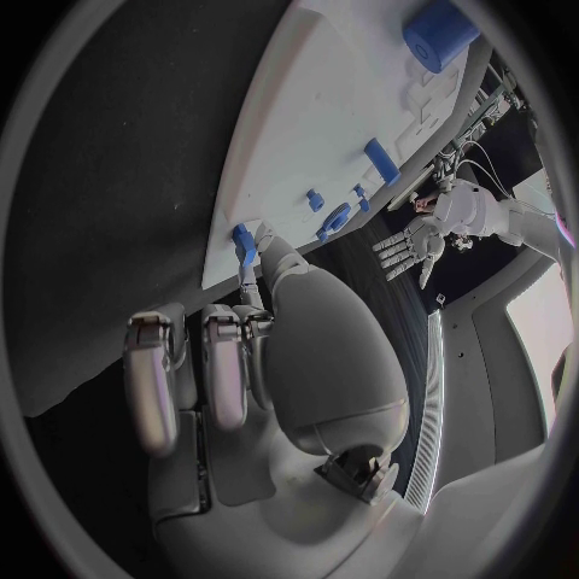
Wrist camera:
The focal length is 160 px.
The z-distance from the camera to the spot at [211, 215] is 0.116 m.
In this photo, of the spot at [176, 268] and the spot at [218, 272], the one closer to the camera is the spot at [176, 268].
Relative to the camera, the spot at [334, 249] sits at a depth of 1.148 m.
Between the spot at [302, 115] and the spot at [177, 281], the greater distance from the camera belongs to the spot at [177, 281].
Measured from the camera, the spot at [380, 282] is 1.453 m away.
